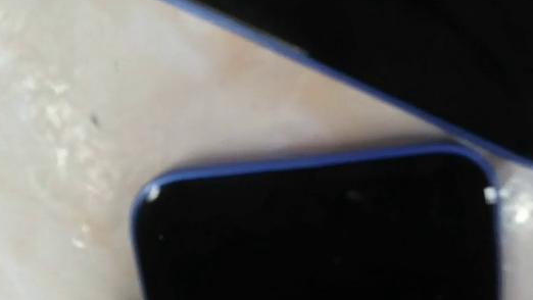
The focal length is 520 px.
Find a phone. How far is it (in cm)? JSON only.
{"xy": [365, 243], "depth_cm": 9.8}
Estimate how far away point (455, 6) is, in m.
0.092
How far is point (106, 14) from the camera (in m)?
0.098
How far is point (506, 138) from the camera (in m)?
0.094
